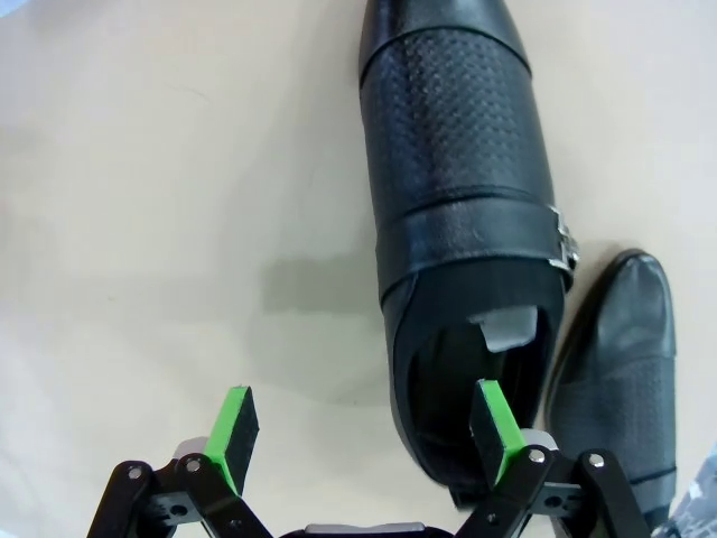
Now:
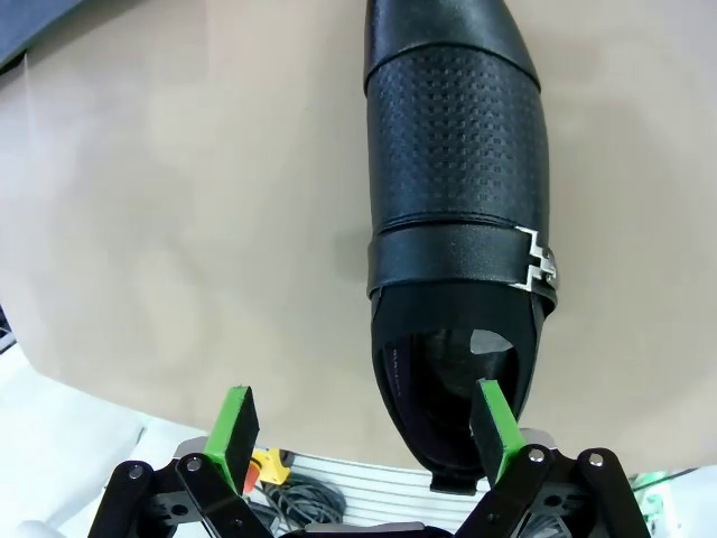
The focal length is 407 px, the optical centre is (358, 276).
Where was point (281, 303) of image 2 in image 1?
[69, 495]
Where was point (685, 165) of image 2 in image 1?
[289, 446]
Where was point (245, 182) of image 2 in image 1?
[25, 430]
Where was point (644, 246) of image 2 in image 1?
[272, 491]
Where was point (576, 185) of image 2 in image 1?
hidden
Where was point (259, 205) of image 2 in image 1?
[36, 444]
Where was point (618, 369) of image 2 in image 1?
out of view
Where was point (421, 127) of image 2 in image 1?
moved
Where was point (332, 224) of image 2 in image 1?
[76, 462]
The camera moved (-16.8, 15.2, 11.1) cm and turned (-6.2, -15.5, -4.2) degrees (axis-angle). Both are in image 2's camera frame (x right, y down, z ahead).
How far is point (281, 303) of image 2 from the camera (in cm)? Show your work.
Same point in image 1: (69, 495)
Lens distortion: too large to triangulate
Depth ≈ 28.3 cm
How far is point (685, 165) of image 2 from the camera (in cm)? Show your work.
Same point in image 1: (289, 446)
Lens distortion: too large to triangulate
Depth ≈ 17.2 cm
